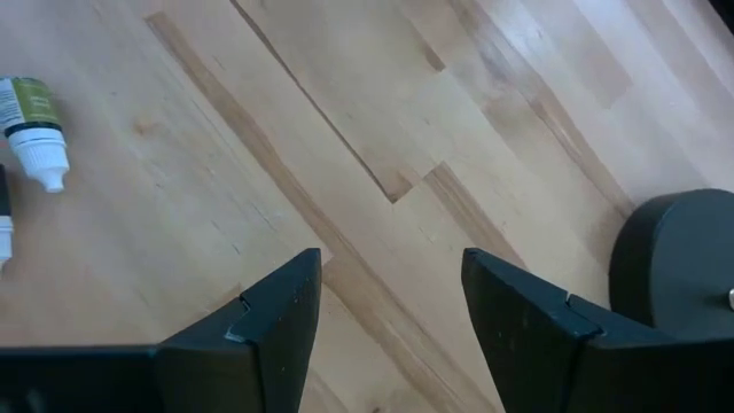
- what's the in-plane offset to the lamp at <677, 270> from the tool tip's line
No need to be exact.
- Right 18 cm, then down 6 cm
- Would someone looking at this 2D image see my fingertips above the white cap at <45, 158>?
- No
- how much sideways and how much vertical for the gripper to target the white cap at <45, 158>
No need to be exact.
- Left 14 cm, then up 2 cm
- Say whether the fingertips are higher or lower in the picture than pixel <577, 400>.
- Higher
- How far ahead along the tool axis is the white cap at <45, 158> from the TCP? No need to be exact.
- 5 cm
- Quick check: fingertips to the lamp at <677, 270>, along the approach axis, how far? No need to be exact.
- 11 cm
